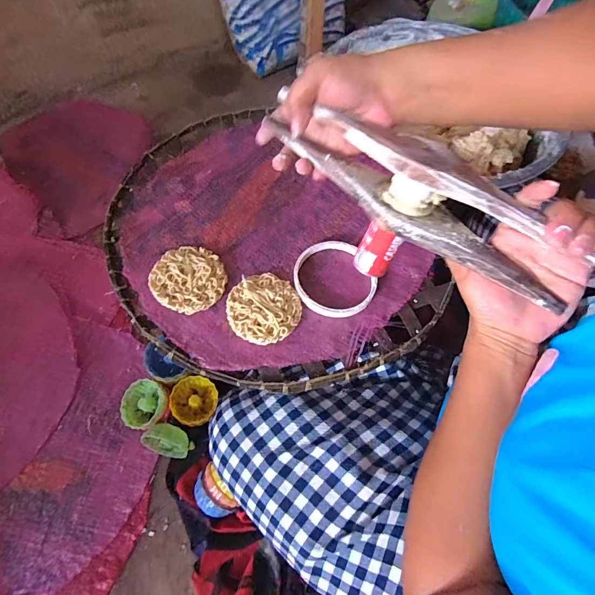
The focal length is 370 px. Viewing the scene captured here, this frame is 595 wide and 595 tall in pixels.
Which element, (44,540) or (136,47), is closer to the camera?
(44,540)

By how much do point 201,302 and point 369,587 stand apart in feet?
1.002

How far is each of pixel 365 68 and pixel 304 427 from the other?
1.055 feet

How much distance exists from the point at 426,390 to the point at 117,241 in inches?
15.28

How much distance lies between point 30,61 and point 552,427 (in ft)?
3.421

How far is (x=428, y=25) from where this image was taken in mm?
698

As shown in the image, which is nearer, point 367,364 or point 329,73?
point 329,73

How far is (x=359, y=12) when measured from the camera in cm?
105.7

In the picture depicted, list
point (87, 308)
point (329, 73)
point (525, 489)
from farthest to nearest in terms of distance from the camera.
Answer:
point (87, 308)
point (329, 73)
point (525, 489)

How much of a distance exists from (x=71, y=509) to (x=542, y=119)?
0.647 metres

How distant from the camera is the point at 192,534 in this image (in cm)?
46.5

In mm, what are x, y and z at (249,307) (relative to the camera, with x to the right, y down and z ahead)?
(-48, 10, 364)

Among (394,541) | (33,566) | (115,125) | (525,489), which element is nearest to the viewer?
(525,489)

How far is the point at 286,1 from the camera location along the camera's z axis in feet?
2.657

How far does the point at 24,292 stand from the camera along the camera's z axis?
592mm

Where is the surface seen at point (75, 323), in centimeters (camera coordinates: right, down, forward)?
(-34.6, 4.1, 57.5)

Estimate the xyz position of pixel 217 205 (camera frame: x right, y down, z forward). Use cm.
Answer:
(-9.4, -10.8, 43.6)

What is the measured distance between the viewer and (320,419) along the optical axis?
0.376 metres

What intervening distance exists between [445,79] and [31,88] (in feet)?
2.928

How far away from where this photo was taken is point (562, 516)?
0.182 metres

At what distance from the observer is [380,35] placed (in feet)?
2.279

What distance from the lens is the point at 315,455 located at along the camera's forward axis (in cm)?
35.8

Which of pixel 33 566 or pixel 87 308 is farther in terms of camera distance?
pixel 87 308
